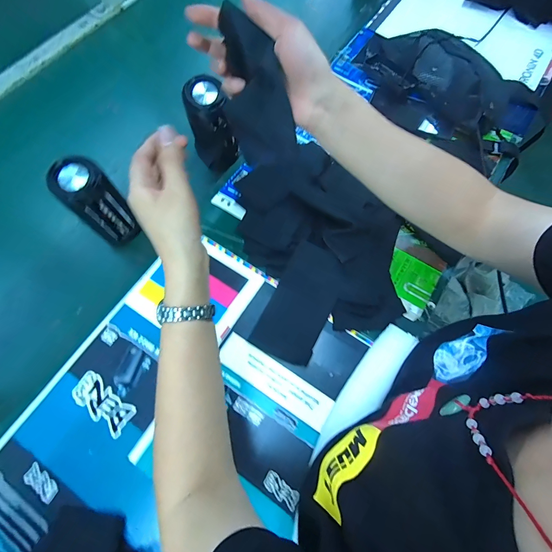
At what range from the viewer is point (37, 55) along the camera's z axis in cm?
62.9

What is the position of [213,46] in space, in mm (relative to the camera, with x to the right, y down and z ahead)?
(-64, -237, 314)

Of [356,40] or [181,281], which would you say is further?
[356,40]

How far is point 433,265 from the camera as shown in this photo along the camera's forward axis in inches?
18.13

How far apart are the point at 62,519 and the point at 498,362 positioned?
0.470 metres

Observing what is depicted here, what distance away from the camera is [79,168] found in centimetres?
37.0

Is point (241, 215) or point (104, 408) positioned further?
point (241, 215)

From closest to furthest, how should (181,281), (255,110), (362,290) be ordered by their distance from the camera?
(181,281) → (255,110) → (362,290)

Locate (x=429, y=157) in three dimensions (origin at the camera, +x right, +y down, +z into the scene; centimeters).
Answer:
(16.6, -12.8, 32.4)

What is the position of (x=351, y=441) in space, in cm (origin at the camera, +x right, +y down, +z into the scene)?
(5.9, 13.0, 23.9)

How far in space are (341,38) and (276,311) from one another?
0.788m

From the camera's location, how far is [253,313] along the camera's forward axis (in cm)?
43.8

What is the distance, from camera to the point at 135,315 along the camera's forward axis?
435 mm

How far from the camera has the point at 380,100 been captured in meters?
0.553

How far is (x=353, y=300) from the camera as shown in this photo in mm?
434

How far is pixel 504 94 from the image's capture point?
53.6cm

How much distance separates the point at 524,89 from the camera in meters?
0.543

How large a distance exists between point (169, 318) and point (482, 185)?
13.86 inches

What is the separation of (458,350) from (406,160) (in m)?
0.201

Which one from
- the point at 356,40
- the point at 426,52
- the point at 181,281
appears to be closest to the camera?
the point at 181,281

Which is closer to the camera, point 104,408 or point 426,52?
point 104,408

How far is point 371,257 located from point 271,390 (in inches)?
9.13

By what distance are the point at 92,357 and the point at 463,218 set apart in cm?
49.1
